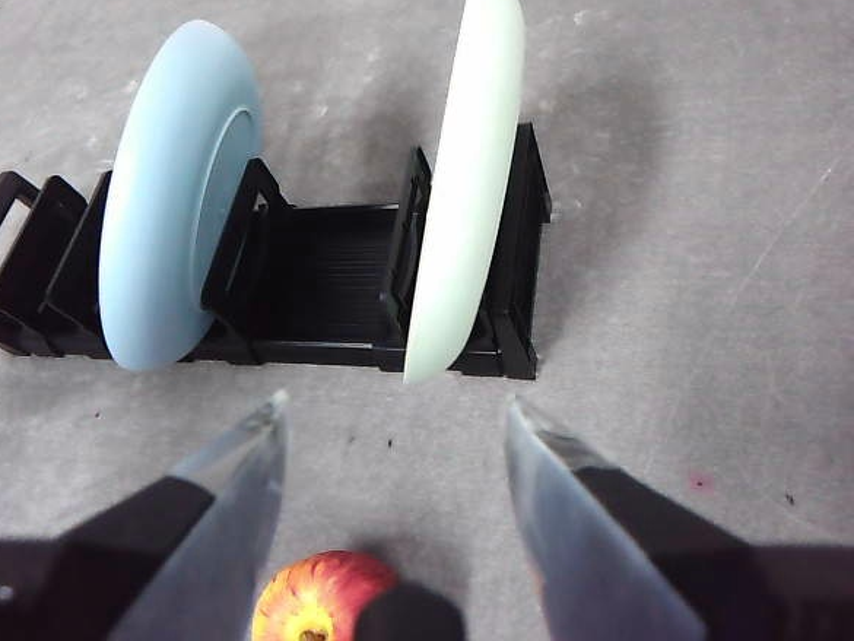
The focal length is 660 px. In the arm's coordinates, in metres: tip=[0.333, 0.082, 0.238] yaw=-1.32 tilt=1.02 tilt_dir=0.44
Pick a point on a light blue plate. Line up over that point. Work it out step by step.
Light blue plate: pixel (190, 137)
Spot straight below the gripper: (537, 616)
Gap right in the picture ≈ -0.119 m
Gap up in the picture ≈ 0.180 m
Picture right, in the arm's axes = (cos(yaw), sin(yaw)) = (cos(-1.32), sin(-1.32)) = (0.248, -0.969)
Picture up, in the arm's axes = (-sin(yaw), cos(yaw)) = (0.969, 0.248)
Move = gap right × picture right + gap up × picture up = -0.119 × (0.248, -0.969) + 0.180 × (0.969, 0.248) = (0.145, 0.160) m
Goal = tip + move = (0.333, 0.082) + (0.145, 0.160) = (0.478, 0.242) m
Distance to move = √(0.145² + 0.160²) = 0.216 m
Lined up already (within 0.02 m)? 0.216 ≥ 0.02, so no
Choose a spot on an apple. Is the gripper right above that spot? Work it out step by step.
Apple: pixel (314, 600)
Spot straight below the gripper: (537, 616)
Gap right in the picture ≈ -0.088 m
Gap up in the picture ≈ 0.000 m
Picture right, in the arm's axes = (cos(yaw), sin(yaw)) = (cos(-1.32), sin(-1.32)) = (0.248, -0.969)
Picture up, in the arm's axes = (-sin(yaw), cos(yaw)) = (0.969, 0.248)
Move = gap right × picture right + gap up × picture up = -0.088 × (0.248, -0.969) + 0.000 × (0.969, 0.248) = (-0.022, 0.085) m
Goal = tip + move = (0.333, 0.082) + (-0.022, 0.085) = (0.311, 0.167) m
Distance to move = √((-0.022)² + 0.085²) = 0.088 m
Lined up (within 0.02 m)? 0.088 ≥ 0.02, so no
